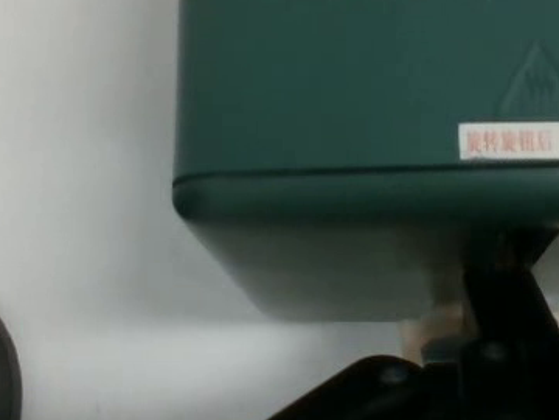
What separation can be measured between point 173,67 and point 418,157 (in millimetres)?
198

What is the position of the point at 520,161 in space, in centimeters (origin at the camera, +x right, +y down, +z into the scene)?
(3.9, -0.8, 15.1)

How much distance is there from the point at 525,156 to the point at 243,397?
177 millimetres

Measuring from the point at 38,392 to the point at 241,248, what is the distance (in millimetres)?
159

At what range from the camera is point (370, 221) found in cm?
15.8

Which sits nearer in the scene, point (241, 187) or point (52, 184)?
point (241, 187)

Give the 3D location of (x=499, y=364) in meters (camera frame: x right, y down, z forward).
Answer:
(0.032, 0.023, 0.137)

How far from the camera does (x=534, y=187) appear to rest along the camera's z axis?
151 millimetres

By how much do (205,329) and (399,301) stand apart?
84mm

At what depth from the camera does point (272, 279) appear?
8.52 inches

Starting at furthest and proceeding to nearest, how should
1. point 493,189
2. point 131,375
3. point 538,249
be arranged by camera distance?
point 131,375 → point 538,249 → point 493,189

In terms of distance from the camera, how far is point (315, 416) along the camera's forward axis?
134 mm

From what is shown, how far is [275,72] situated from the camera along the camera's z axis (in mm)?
159

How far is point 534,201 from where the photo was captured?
0.501ft

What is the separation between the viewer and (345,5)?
0.160 metres

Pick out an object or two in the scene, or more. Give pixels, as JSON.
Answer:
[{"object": "pale knob", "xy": [437, 333]}]

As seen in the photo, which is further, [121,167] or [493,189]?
[121,167]

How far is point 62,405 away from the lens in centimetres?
31.0
